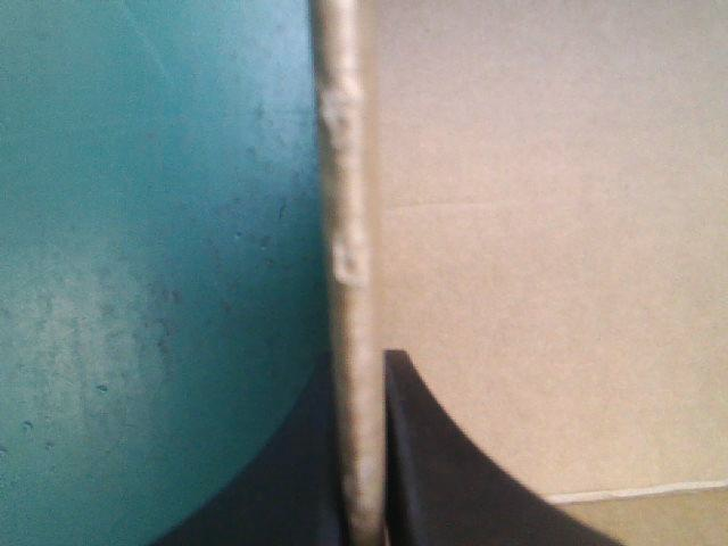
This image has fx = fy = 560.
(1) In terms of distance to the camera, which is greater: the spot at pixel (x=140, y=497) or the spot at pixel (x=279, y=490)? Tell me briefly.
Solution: The spot at pixel (x=140, y=497), by depth.
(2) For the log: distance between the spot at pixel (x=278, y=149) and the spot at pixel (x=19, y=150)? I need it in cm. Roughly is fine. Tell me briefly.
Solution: roughly 9 cm
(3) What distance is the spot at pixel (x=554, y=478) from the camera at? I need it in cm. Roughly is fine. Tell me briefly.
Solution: Estimated at 21 cm.
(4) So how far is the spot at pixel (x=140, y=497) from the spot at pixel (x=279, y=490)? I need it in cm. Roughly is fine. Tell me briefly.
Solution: About 16 cm apart.
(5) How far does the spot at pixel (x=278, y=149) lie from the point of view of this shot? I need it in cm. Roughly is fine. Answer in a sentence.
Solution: It's roughly 20 cm from the lens.
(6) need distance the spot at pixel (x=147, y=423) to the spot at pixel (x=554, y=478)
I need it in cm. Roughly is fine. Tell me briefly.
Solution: Close to 15 cm.
